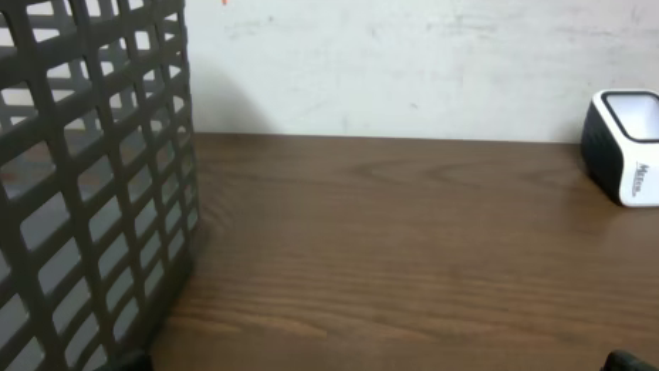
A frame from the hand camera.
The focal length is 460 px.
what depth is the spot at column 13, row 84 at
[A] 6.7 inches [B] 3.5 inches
[A] 6.7 inches

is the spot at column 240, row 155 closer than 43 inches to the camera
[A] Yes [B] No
[A] Yes

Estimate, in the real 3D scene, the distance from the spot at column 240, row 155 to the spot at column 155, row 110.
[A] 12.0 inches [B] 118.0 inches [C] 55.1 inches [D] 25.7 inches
[A] 12.0 inches

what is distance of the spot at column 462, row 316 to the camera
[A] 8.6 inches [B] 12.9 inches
[B] 12.9 inches

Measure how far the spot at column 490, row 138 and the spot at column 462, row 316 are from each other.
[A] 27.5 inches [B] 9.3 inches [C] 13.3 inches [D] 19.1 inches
[C] 13.3 inches

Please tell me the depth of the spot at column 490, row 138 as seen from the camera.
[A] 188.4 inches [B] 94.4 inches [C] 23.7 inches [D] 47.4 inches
[C] 23.7 inches

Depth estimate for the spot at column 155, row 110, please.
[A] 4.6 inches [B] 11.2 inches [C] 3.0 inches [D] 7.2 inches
[B] 11.2 inches

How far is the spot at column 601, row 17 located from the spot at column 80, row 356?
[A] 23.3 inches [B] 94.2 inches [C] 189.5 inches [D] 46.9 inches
[A] 23.3 inches

